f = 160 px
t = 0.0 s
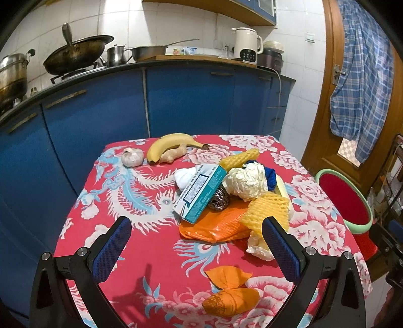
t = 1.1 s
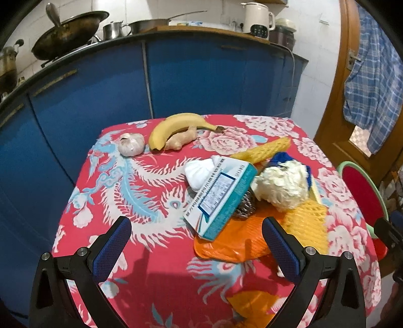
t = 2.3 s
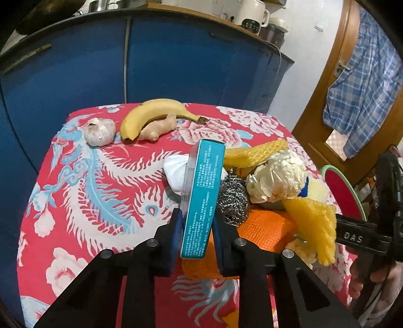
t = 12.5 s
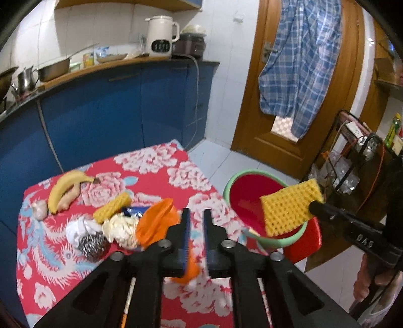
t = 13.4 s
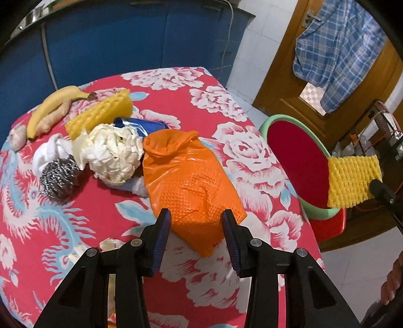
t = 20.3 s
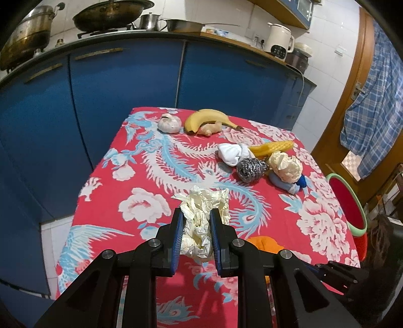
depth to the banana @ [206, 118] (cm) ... 38.7
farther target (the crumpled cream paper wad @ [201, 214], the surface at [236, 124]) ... surface at [236, 124]
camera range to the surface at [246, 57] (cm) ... 53.1
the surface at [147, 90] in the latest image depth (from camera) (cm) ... 46.7
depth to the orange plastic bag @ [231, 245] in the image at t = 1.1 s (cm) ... 15.0
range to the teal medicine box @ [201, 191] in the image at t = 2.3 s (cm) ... 10.3
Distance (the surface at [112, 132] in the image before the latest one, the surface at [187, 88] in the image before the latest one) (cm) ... 21.2
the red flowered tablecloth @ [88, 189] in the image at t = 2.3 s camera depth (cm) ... 16.1
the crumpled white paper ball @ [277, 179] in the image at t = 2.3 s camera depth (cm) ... 14.2
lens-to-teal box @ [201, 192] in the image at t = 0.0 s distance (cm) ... 20.7
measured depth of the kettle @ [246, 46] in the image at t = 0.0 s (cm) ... 71.5
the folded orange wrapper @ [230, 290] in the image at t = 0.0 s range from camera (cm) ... 13.6
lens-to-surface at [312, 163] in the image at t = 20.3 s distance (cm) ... 38.2
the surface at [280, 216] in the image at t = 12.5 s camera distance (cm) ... 17.4
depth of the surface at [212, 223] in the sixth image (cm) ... 10.1
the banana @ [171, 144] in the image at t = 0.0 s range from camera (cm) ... 39.3
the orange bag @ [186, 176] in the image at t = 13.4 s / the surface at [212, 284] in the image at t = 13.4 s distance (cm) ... 10.8
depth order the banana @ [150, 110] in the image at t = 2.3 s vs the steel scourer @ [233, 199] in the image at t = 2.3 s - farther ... banana
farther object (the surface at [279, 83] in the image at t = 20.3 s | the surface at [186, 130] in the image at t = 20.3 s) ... surface at [279, 83] in the image at t = 20.3 s
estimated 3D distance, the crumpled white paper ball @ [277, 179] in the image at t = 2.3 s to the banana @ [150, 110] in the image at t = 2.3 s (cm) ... 22.7
